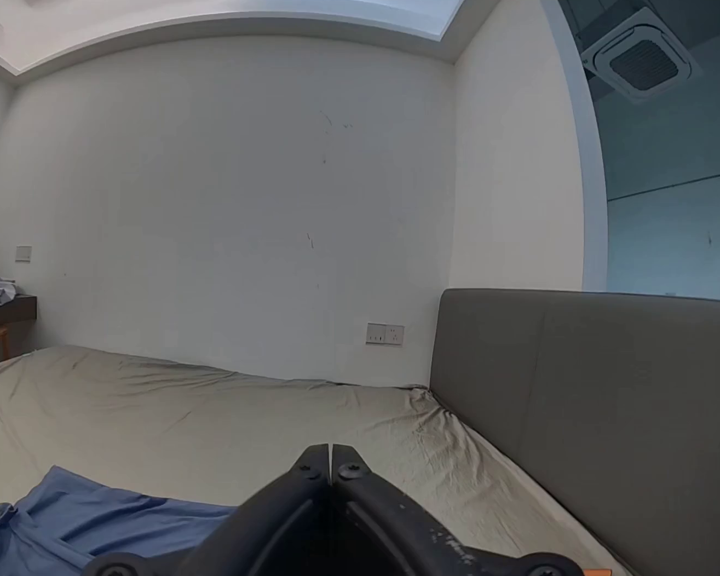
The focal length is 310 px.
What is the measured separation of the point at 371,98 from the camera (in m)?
1.43

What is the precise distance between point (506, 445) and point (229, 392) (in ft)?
3.17

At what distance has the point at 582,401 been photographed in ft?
1.74

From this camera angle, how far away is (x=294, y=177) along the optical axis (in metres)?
1.37

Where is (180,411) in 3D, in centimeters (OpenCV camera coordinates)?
(-56.1, 38.3, 81.6)

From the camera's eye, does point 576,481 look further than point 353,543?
Yes

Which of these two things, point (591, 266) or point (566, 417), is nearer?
point (566, 417)

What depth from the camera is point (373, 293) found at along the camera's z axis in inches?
55.86

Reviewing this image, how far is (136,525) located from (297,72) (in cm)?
187.0

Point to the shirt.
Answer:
[83, 522]

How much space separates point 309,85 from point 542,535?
191.6 cm

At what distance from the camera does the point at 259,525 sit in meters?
0.06

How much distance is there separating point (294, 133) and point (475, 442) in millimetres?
1501

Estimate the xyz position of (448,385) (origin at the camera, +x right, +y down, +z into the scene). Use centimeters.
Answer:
(36.9, 39.2, 120.4)

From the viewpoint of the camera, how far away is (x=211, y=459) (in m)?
0.60

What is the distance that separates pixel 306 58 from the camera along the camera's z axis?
138.2 cm

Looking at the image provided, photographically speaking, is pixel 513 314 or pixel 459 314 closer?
pixel 513 314

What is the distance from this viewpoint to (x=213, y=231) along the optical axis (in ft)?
4.29
